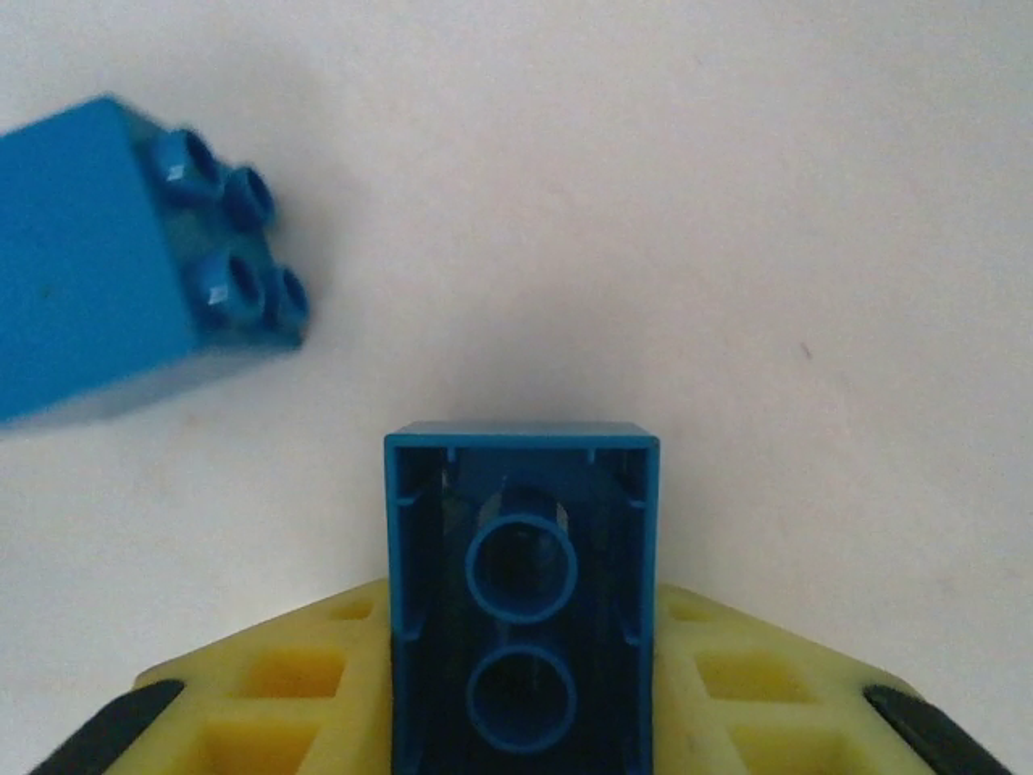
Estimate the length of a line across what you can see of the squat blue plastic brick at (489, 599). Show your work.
Physical size ≈ 3.0 cm
Edges: (391, 599), (652, 599)
Size in the image = 652 − 391 = 261 px
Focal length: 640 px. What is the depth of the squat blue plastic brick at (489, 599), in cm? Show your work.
Depth = focal length × physical size / size in the image = 640 × 3.0 / 261 = 7.4 cm
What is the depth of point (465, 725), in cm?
8.3
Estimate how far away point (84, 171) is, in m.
0.072
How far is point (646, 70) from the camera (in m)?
0.098
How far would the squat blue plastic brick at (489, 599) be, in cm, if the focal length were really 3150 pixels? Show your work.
Depth = focal length × physical size / size in the image = 3150 × 3.0 / 261 = 36.2 cm
